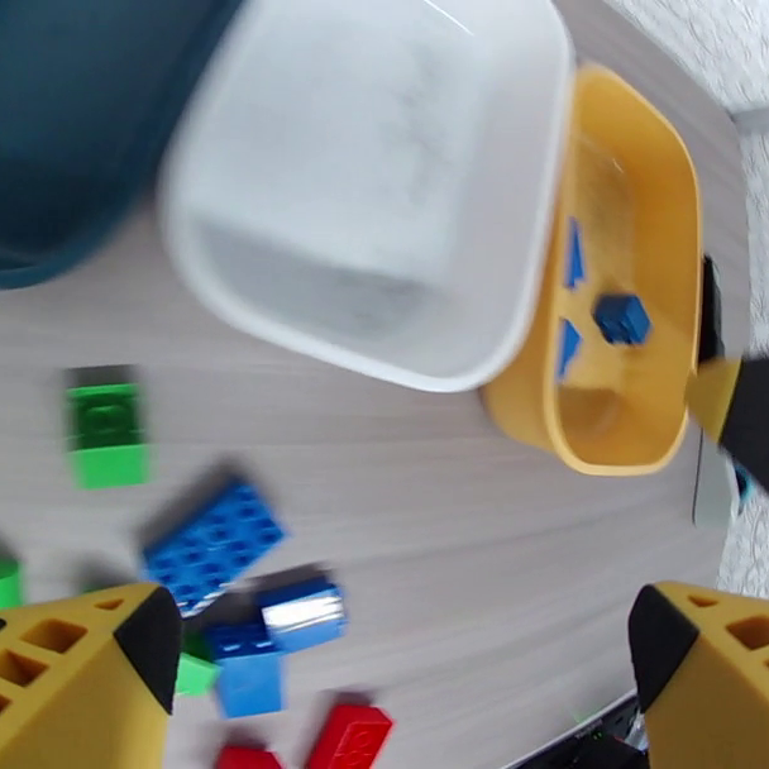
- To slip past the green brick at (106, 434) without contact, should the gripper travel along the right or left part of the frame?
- Right
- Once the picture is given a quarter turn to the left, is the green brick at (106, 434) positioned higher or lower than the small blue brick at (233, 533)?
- Lower
